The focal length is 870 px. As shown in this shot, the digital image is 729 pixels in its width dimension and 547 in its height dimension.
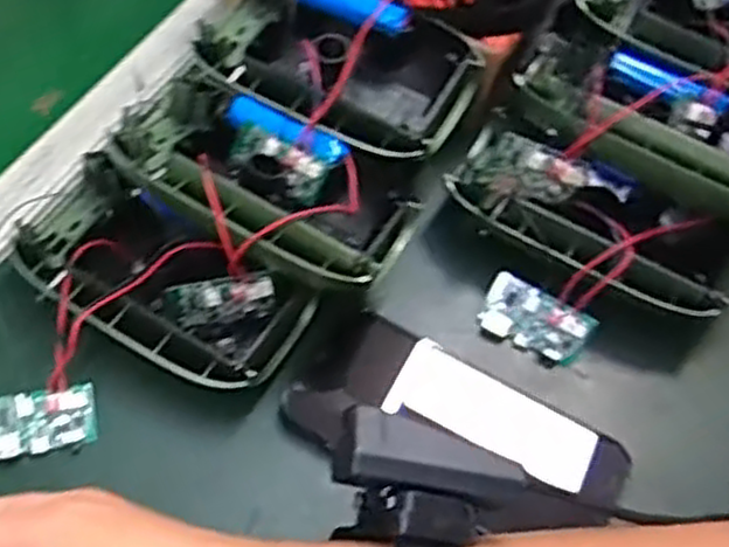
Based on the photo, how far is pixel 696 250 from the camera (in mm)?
510

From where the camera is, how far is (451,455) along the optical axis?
34.5 centimetres

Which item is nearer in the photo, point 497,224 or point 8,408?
point 8,408

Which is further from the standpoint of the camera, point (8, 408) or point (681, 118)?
point (681, 118)

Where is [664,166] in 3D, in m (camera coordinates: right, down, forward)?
(0.155, -0.057, 0.484)

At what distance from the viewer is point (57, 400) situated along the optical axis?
16.44 inches

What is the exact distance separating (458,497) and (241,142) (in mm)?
230

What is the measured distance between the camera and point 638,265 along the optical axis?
484 millimetres

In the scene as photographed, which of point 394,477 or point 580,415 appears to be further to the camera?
point 580,415

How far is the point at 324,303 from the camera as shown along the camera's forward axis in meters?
0.460

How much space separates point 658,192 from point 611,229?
1.61 inches

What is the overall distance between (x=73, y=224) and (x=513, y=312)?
0.819 ft

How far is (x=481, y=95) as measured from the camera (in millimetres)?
558

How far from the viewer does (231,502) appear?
1.360 ft

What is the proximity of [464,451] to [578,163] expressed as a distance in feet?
0.687

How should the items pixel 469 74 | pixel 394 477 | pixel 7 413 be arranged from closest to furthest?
pixel 394 477, pixel 7 413, pixel 469 74

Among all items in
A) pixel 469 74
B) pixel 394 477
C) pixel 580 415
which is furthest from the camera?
pixel 469 74

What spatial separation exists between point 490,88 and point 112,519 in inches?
13.96

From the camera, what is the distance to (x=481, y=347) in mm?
481

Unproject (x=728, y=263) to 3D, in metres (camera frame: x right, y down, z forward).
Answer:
(0.197, -0.006, 0.515)

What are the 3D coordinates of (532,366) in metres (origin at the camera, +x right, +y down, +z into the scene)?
(0.087, 0.050, 0.485)

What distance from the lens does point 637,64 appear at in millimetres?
537
